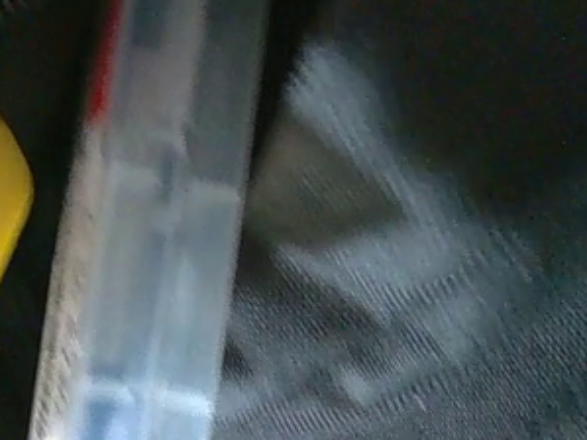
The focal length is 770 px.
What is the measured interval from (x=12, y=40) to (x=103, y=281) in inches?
1.39

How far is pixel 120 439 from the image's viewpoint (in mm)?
99

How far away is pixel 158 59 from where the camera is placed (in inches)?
4.00

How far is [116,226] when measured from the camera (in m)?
0.098

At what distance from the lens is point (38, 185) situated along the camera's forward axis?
0.123 meters

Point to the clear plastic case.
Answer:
[146,220]

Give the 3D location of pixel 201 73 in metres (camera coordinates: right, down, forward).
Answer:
(-0.012, -0.019, 0.103)

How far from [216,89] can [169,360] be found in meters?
0.036

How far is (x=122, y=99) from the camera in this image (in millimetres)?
100

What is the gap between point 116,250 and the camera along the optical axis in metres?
0.098

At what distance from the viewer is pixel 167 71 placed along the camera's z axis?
0.102 meters

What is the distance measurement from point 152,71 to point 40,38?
0.018 meters

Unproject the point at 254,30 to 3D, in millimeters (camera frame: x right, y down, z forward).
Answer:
(-6, -25, 107)

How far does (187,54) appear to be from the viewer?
10.3 centimetres
